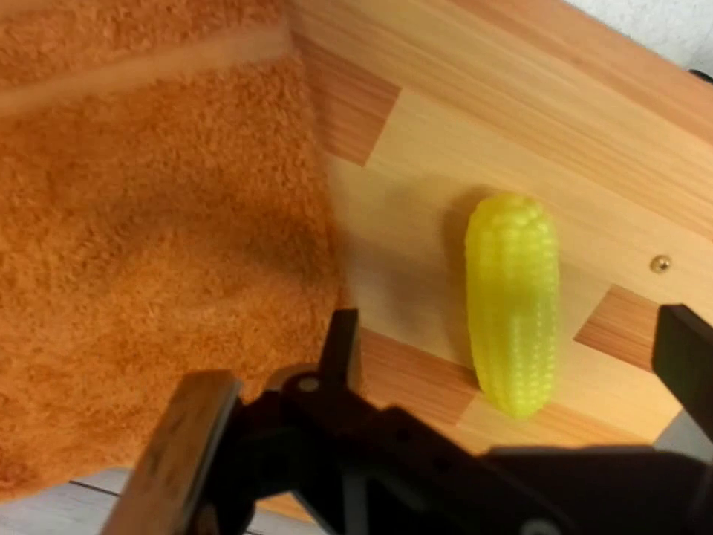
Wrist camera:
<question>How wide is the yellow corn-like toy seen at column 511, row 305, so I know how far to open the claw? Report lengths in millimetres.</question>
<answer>about 35 millimetres</answer>
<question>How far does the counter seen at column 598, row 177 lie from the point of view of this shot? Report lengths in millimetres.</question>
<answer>about 208 millimetres</answer>
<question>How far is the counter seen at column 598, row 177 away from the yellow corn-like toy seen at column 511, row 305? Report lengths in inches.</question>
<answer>about 2.4 inches</answer>
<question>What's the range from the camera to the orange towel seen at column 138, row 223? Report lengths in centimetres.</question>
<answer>about 18.1 centimetres</answer>
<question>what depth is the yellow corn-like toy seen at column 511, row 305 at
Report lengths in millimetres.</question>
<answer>about 199 millimetres</answer>
